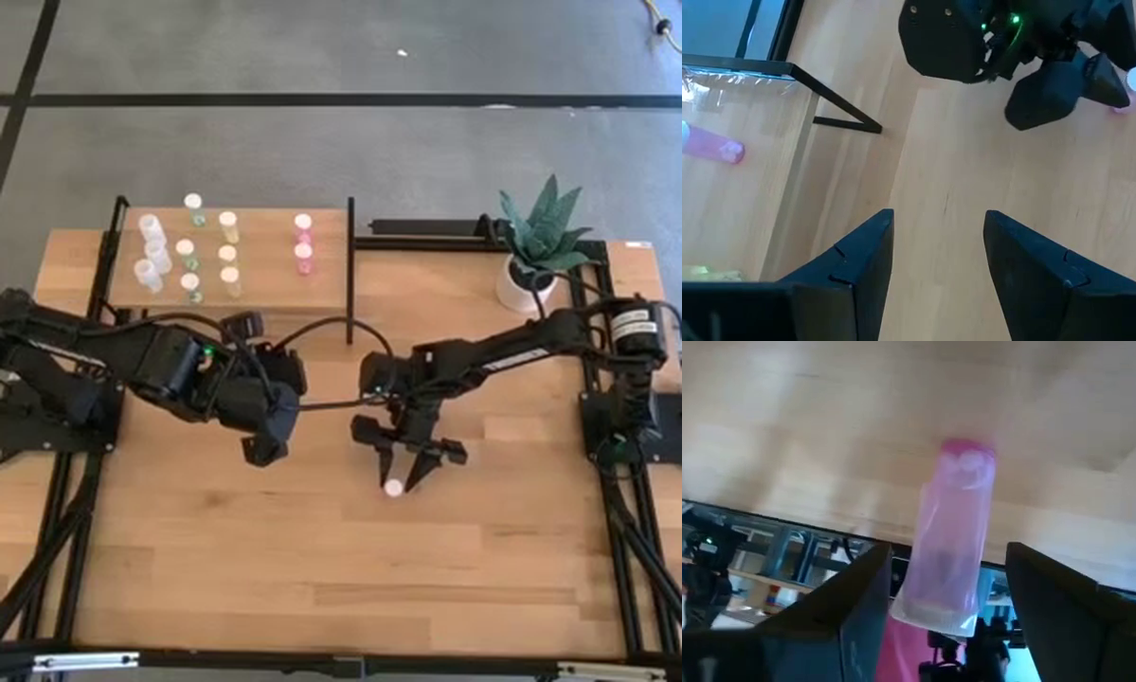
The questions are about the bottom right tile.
How much approach distance remains between the fingertips and the bottle @ (950, 533)? (Unit: m) Reply in plain English.
Looking down the gripper's axis, the fingertips are behind the bottle @ (950, 533) by 0.007 m.
Say the move that gets the fingers lined up with the bottle @ (950, 533). (Unit: m) Reply in plain English.
Centering the claw on the bottle @ (950, 533) means moving it 0.001 m to the left and 0.004 m up.
